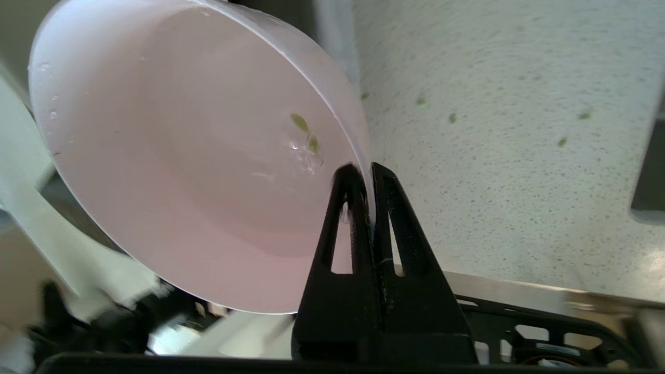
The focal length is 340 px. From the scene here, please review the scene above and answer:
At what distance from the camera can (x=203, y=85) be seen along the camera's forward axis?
0.517 ft

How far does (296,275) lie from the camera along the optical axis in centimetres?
16.4

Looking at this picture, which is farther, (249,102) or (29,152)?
(29,152)

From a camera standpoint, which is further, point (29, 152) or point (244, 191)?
point (29, 152)

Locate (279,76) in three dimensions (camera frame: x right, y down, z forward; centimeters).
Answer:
(-2.4, -4.9, 14.7)

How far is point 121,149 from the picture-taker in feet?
0.529

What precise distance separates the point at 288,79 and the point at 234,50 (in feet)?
0.085

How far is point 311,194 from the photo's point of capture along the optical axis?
17.0cm

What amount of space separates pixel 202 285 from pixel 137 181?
0.061 metres

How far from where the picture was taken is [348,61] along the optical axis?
34.3 cm

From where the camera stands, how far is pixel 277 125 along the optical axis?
16.1 centimetres

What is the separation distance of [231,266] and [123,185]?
0.214 feet

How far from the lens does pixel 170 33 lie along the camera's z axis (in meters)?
0.142

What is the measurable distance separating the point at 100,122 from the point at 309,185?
0.100m

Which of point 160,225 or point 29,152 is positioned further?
point 29,152

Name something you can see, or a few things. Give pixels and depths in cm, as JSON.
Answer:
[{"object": "pink bowl", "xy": [171, 145], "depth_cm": 17.3}]

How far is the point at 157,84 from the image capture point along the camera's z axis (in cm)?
15.7

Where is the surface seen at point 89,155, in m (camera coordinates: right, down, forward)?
(-0.111, -0.015, 0.151)
